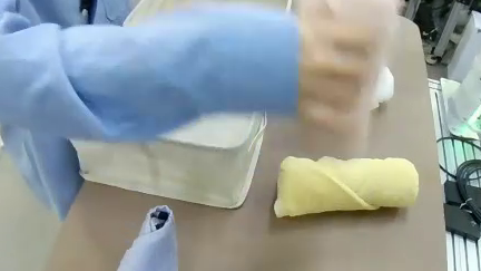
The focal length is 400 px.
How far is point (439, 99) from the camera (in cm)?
108.8
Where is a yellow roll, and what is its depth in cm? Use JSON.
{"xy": [329, 184], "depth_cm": 57.3}
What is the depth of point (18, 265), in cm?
130.9
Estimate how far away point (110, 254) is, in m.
0.527
